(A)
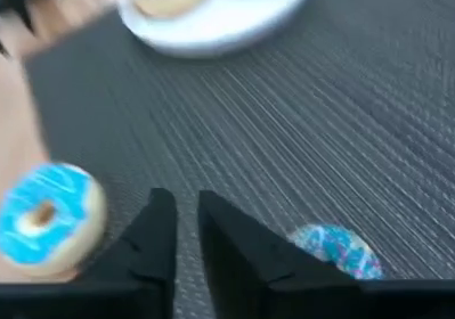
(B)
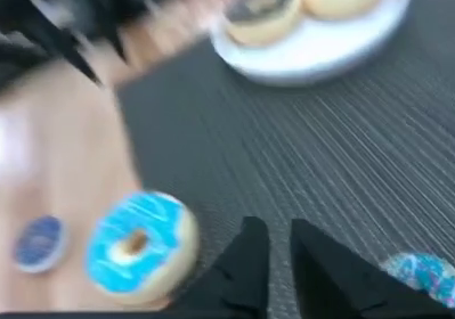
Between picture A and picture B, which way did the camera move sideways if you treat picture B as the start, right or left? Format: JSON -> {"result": "right"}
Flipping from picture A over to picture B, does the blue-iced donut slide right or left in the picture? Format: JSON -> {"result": "right"}
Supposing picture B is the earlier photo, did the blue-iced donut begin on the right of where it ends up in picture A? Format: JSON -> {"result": "yes"}
